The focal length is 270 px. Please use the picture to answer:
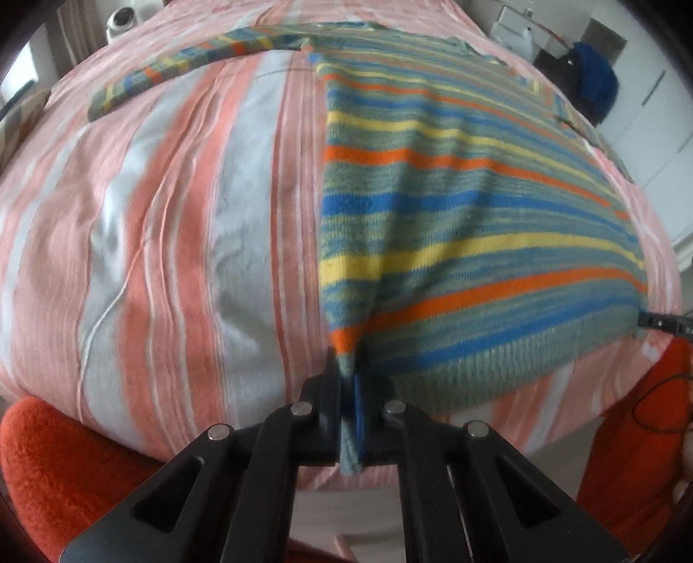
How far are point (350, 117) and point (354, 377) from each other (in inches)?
5.22

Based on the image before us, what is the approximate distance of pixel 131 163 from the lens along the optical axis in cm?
11.1

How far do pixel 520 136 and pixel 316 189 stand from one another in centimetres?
18.5

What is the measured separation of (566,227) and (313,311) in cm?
17.6

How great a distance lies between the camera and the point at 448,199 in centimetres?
12.2

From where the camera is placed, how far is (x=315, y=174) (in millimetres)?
119

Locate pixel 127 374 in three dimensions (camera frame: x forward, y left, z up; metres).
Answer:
(0.085, 0.095, -0.040)

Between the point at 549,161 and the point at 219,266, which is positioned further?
the point at 549,161

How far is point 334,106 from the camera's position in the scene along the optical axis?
0.429 feet

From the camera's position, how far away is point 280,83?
0.148 meters

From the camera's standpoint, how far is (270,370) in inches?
3.87

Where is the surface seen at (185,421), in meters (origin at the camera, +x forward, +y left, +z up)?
(0.088, 0.067, -0.059)

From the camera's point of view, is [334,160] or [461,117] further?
[461,117]

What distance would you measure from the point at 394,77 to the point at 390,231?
0.156m

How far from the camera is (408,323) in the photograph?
0.106 meters

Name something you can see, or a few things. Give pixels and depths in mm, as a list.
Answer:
- bed [182, 208]: 106 mm

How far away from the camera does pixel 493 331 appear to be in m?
0.110

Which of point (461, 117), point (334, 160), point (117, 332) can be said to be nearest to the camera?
point (117, 332)
